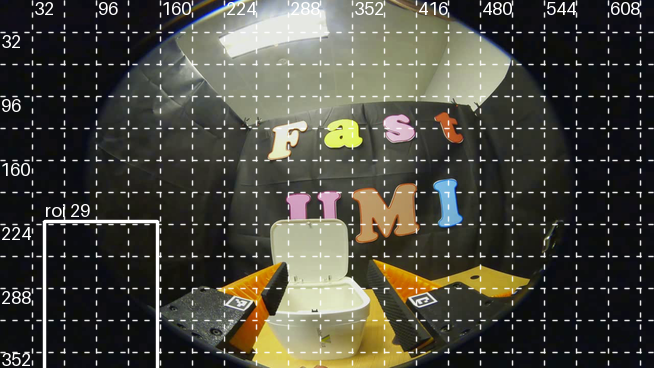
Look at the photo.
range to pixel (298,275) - 338 mm.
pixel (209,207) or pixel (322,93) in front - Pixel (209,207).
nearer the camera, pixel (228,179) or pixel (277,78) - Pixel (228,179).
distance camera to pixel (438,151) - 713 mm.
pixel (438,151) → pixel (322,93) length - 1702 mm.
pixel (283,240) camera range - 346 mm.
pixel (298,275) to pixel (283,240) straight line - 113 mm.
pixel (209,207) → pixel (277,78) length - 1891 mm.
